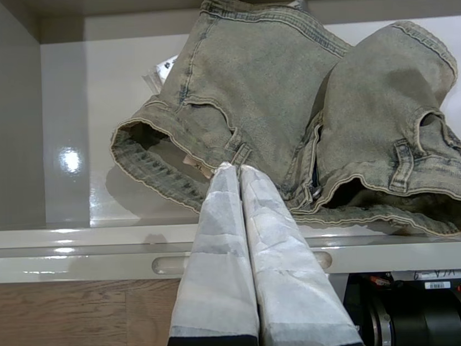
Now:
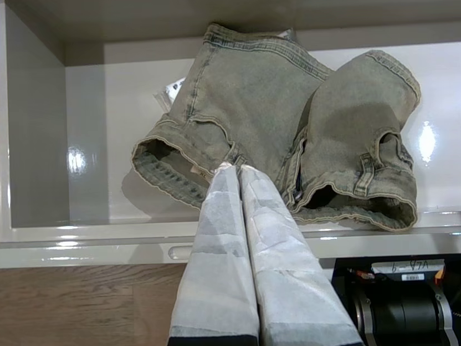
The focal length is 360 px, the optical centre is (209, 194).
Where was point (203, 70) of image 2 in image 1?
[199, 44]
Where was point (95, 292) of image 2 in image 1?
[84, 299]
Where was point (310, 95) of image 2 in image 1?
[326, 74]
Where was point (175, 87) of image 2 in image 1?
[167, 66]
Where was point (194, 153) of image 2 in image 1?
[188, 140]
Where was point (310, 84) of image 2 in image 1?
[326, 60]
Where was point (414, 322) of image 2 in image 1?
[437, 336]
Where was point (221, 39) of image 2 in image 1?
[221, 9]
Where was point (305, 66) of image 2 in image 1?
[320, 40]
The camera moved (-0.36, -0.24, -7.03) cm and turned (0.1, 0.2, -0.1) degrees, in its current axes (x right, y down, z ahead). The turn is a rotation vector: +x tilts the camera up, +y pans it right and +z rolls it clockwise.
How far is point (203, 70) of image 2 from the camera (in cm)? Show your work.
Same point in image 1: (199, 44)
Lens distortion: small
Corrected for the turn = (199, 44) rotated by (-0.1, -0.2, 0.1) degrees = (198, 45)
Parallax in y = 45 − 70 = -25 px
Pixels from centre = 45 − 194 = -149 px
Depth = (focal length × move down − pixels from centre × move ahead) / parallax = (360 × (-0.24) − (-149) × (-7.03)) / (-25) = (-86.4 − 1047.47) / (-25) = -1133.87 / (-25) = 45.4 cm
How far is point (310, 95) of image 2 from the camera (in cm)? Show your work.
Same point in image 1: (326, 74)
Lens distortion: small
Corrected for the turn = (326, 74) rotated by (-0.1, -0.2, 0.1) degrees = (325, 75)
Parallax in y = 75 − 95 = -20 px
Pixels from centre = 75 − 194 = -119 px
Depth = (focal length × move down − pixels from centre × move ahead) / parallax = (360 × (-0.24) − (-119) × (-7.03)) / (-20) = (-86.4 − 836.57) / (-20) = -922.97 / (-20) = 46.1 cm
